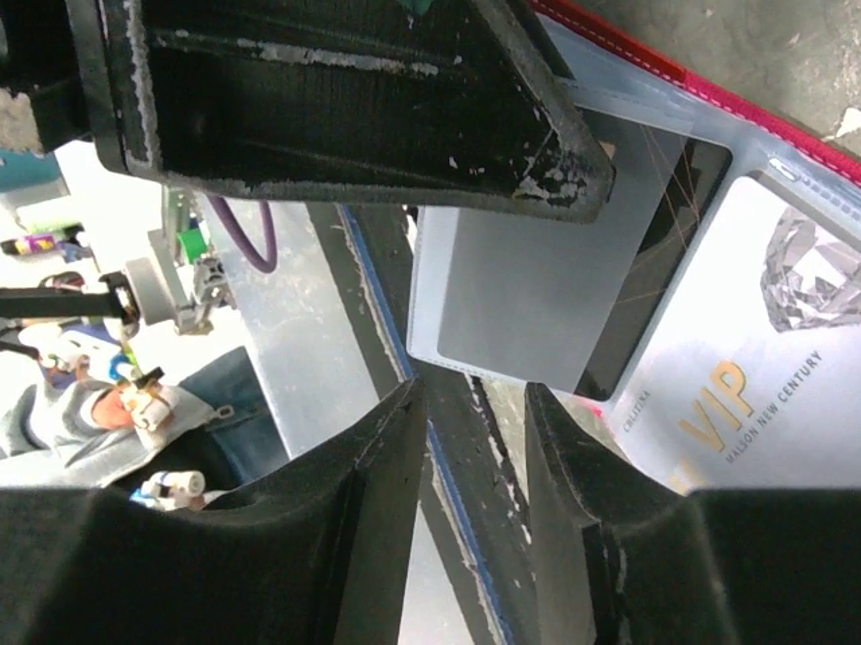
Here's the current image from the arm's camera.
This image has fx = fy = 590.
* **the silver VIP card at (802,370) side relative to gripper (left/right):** right
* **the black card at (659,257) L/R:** right
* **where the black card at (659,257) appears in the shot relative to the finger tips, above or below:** above
